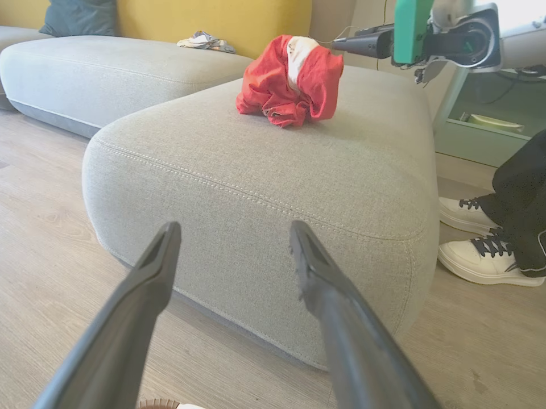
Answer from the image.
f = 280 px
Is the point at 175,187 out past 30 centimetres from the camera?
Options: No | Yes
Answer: Yes
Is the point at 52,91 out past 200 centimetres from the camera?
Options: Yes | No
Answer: No
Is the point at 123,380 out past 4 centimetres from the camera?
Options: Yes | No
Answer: Yes
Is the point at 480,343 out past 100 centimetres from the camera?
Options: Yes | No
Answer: No
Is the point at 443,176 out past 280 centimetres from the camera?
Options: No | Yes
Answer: No
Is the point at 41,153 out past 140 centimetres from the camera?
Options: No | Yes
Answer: No
